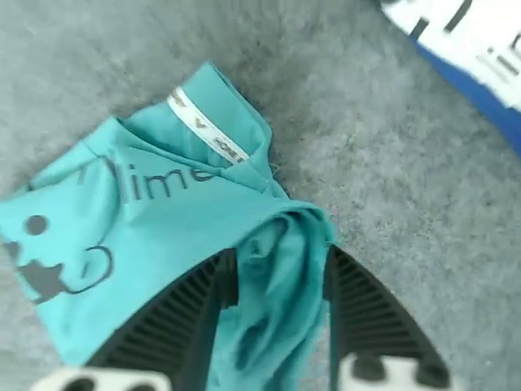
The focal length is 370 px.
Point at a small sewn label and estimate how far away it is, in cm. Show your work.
Position in the image: (192, 117)
Edge pixels: (171, 94), (239, 162)
Size in pixels = √((239 − 171)² + (162 − 94)²) = 96 px
Real size ≈ 4.7 cm
Depth = focal length × real size ÷ size in pixels = 370 × 4.7 ÷ 96 = 18.1 cm
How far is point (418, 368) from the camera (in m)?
0.076
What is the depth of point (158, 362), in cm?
8.1
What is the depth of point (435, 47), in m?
0.176
